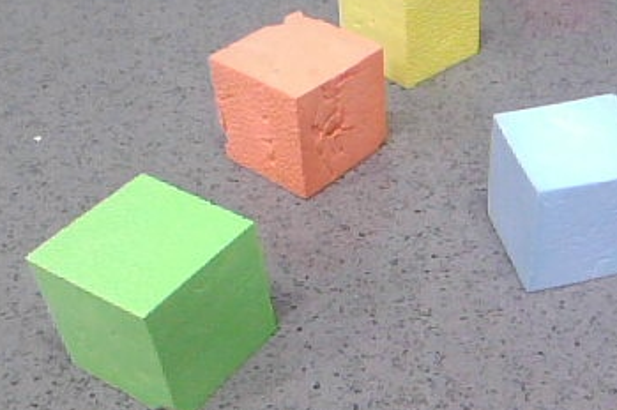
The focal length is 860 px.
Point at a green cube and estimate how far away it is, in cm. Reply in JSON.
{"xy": [154, 283], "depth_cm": 31.0}
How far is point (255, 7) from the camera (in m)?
0.579
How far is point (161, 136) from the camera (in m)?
0.477
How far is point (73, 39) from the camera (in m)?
0.552
